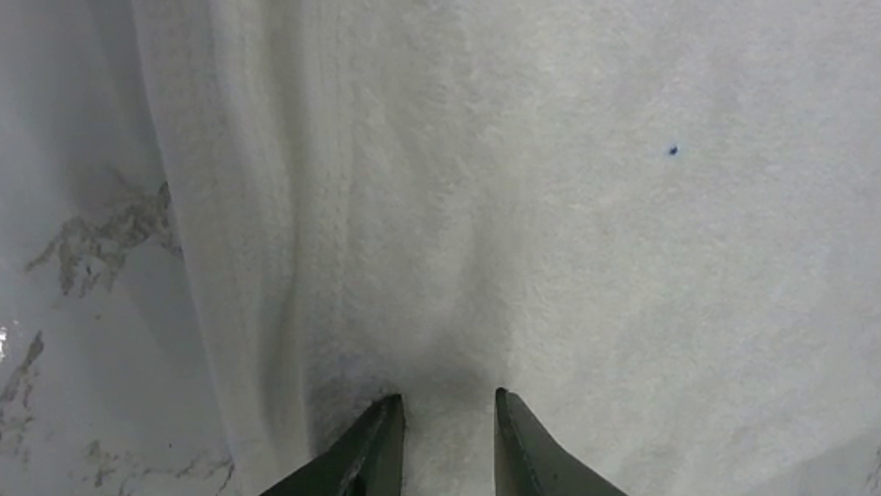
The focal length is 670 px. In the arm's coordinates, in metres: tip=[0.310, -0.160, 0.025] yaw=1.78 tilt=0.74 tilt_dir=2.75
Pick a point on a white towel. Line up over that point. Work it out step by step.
White towel: pixel (639, 174)
Spot straight below the gripper: (421, 394)
Offset right in the picture ~ 0.062 m
Offset up in the picture ~ 0.050 m
Picture right, in the arm's axes = (cos(yaw), sin(yaw)) = (cos(1.78), sin(1.78)) = (-0.208, 0.978)
Picture up, in the arm's axes = (-sin(yaw), cos(yaw)) = (-0.978, -0.208)
Move = offset right * picture right + offset up * picture up = 0.062 * (-0.208, 0.978) + 0.050 * (-0.978, -0.208) = (-0.062, 0.050) m
New position = tip + move = (0.310, -0.160) + (-0.062, 0.050) = (0.248, -0.110) m
Distance to move = sqrt((-0.062)**2 + 0.050**2) = 0.080 m
Lined up to begin with (within 0.02 m)? 0.080 >= 0.02, so no
